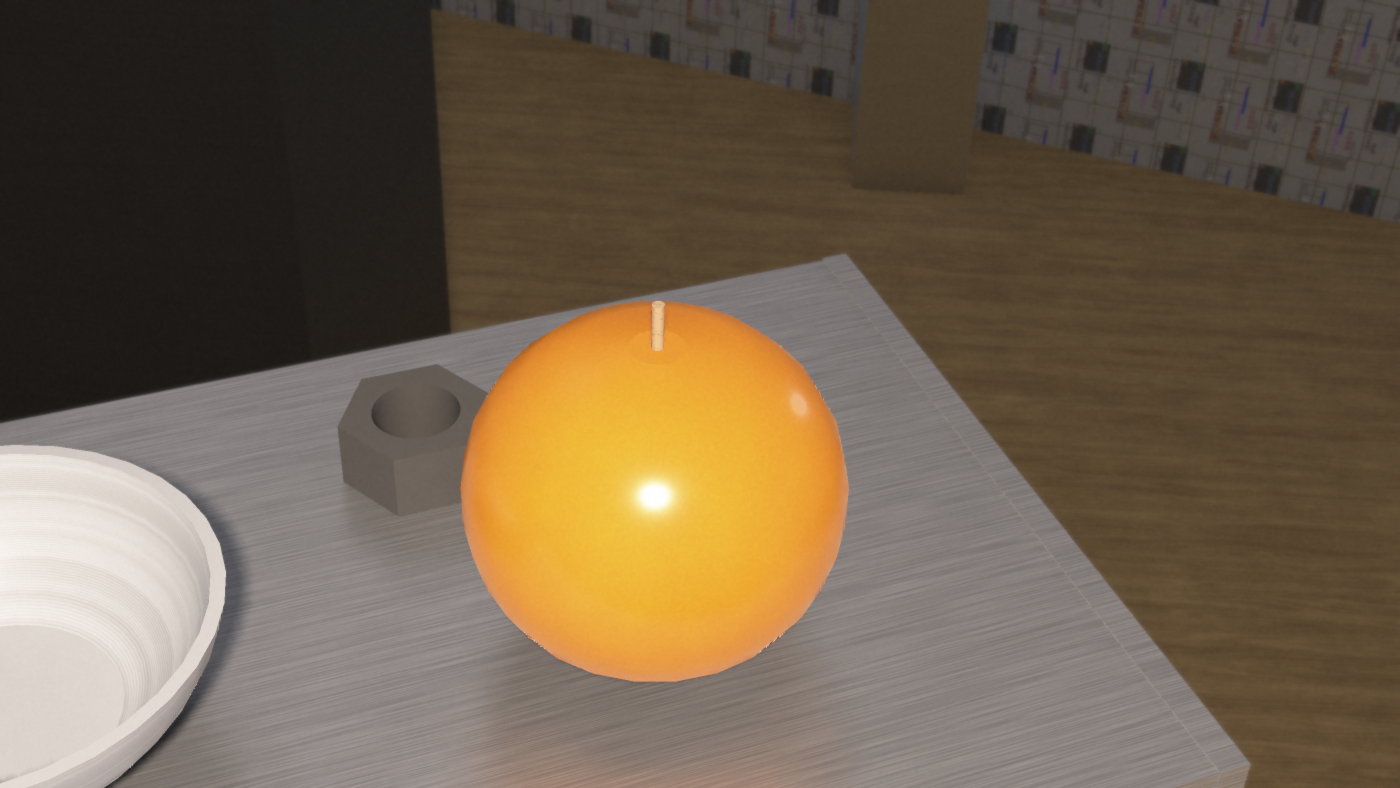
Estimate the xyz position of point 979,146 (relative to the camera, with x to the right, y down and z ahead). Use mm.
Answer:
(480, -425, 3313)

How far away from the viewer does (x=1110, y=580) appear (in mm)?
2461

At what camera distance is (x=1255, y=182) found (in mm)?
3213

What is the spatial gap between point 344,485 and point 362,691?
67mm

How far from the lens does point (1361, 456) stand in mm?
2674

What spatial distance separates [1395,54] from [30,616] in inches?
115.00

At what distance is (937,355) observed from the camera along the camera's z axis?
2.83 m

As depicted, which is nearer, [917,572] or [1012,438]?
[917,572]

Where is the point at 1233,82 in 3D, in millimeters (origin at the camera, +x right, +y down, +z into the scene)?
(865, -505, 3128)

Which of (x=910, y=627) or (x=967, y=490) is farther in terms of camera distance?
(x=967, y=490)

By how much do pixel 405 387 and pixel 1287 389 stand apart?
250.8cm

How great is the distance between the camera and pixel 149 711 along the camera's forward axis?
1.155 ft

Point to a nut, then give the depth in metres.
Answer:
(409, 415), 0.464 metres

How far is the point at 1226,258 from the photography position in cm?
305.9

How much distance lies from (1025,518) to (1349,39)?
9.156 ft

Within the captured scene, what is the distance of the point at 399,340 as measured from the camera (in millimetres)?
1906

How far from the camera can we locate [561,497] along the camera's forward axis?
1.194ft

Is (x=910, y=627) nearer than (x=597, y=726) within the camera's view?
No
